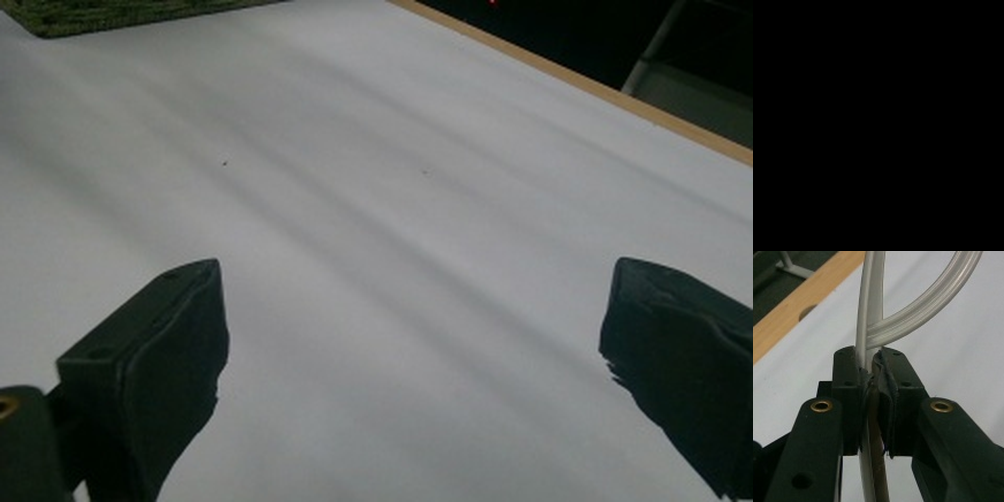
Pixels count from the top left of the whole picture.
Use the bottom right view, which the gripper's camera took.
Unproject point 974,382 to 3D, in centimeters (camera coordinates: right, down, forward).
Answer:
(9.8, 0.7, 27.1)

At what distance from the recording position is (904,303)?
354mm

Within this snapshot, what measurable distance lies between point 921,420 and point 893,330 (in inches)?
1.65

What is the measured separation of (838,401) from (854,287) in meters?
0.349

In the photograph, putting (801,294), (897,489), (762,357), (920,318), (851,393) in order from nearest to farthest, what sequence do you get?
(851,393), (920,318), (897,489), (762,357), (801,294)

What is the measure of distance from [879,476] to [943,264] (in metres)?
0.366

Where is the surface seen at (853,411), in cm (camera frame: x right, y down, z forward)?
(-0.9, 1.2, 8.5)

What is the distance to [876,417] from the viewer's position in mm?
98

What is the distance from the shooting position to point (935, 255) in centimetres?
39.9

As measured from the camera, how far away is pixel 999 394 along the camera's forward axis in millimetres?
259

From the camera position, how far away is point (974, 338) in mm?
302

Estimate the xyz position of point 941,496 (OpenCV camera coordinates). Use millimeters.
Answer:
(17, 33, 71)

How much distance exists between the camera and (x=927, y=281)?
1.211 ft

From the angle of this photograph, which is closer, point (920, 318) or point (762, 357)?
point (920, 318)

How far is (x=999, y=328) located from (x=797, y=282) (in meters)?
1.567

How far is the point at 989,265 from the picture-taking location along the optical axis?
1.195 ft

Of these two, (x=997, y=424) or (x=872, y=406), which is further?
(x=997, y=424)

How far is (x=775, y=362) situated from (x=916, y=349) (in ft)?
0.627

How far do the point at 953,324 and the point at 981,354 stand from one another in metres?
0.054

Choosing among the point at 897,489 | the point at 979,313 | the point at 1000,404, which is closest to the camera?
the point at 897,489

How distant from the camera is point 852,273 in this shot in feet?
1.359

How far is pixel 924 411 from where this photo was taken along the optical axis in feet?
0.248

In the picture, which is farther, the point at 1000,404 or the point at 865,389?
the point at 1000,404
